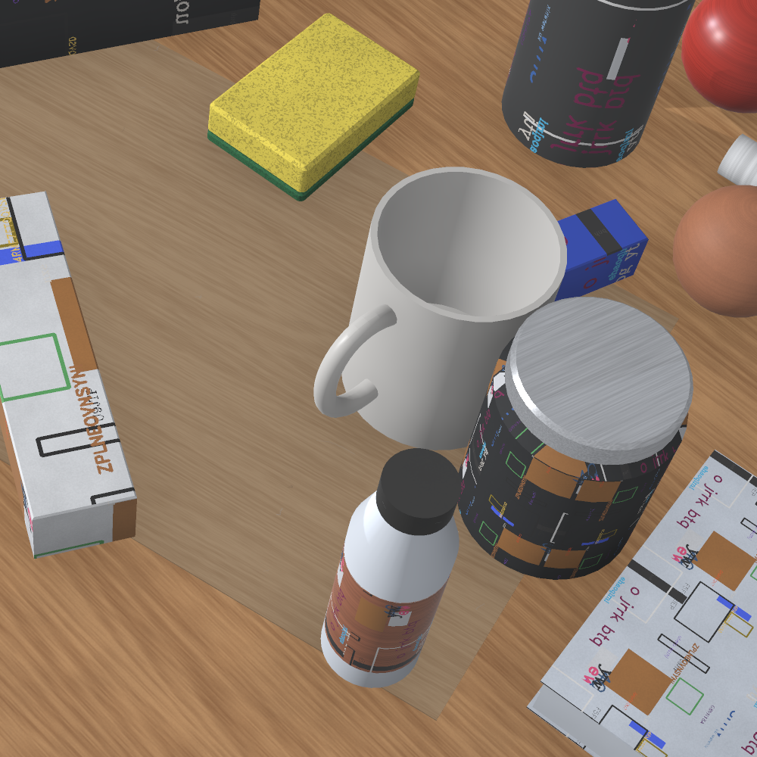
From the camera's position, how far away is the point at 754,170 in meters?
0.88

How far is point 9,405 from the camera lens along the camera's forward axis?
71.3 centimetres

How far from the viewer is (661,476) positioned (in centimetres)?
69.5

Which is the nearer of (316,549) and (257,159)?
(316,549)

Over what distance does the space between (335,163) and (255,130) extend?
0.05m

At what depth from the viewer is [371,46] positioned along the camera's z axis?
885 mm

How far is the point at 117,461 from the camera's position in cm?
70.5

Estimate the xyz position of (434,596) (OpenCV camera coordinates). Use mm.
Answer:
(22, 85, 645)

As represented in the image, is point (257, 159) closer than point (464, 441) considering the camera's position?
No

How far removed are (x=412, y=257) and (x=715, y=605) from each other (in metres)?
0.21

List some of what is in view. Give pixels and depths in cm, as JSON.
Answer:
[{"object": "bottle", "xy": [393, 570], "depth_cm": 62.1}, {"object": "jar", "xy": [574, 437], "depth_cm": 65.4}]

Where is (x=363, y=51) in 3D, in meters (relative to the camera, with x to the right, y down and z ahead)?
(-0.008, -0.175, 0.882)

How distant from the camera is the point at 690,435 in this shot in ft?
2.63

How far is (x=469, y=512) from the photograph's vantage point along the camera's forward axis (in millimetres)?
737

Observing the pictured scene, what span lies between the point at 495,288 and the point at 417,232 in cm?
5.1

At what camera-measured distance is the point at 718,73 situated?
0.90 m

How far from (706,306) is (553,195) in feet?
0.35
